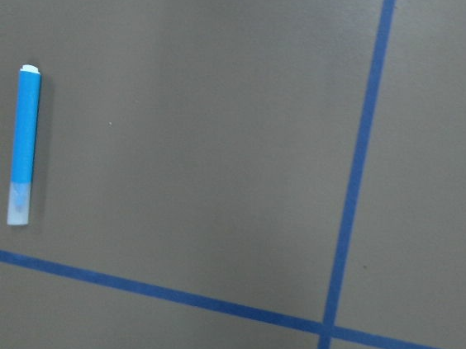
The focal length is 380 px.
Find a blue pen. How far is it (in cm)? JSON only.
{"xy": [28, 75], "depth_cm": 31.7}
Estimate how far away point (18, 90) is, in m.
0.32
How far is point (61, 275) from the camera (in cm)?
32.5
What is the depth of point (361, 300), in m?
0.31
